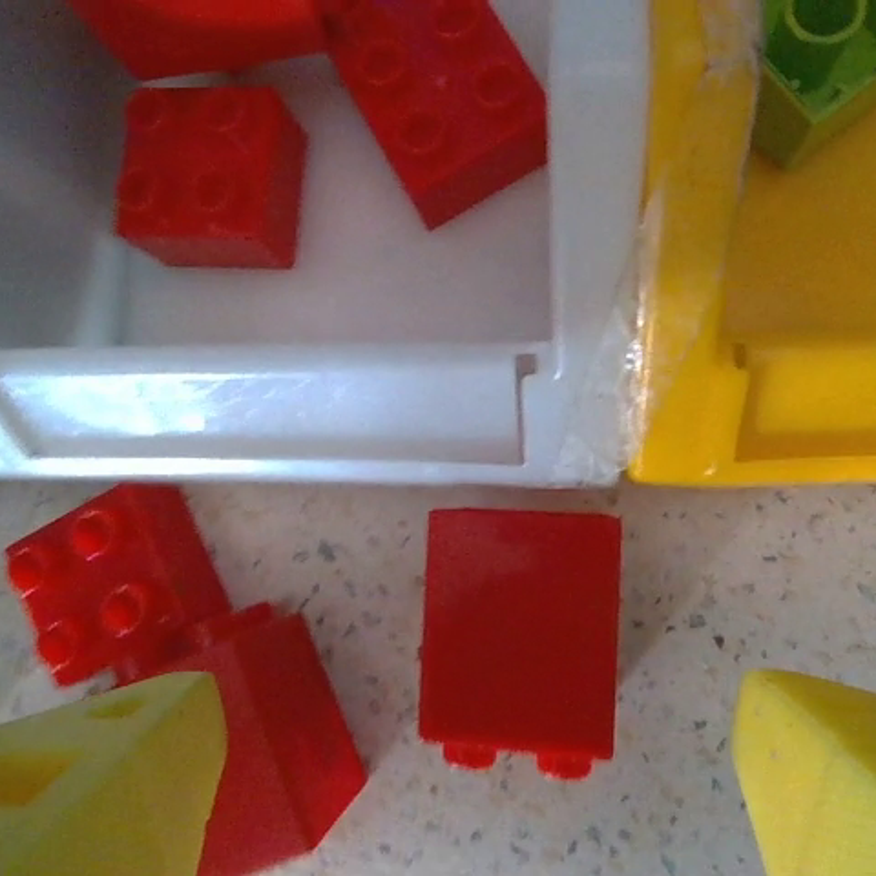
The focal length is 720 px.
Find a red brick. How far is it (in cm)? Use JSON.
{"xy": [522, 630], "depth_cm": 11.5}
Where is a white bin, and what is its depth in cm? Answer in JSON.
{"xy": [245, 411], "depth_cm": 11.7}
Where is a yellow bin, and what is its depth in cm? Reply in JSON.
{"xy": [865, 411], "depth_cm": 10.0}
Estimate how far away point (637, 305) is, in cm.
8.9
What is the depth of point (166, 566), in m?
0.140
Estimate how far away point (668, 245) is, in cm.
8.3
